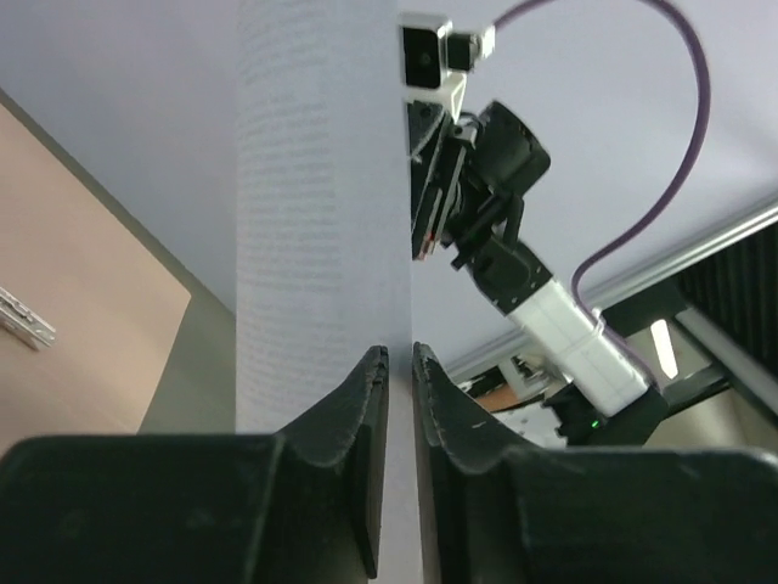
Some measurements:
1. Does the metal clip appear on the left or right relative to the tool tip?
left
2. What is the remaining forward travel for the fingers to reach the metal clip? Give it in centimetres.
roughly 13.6 centimeters
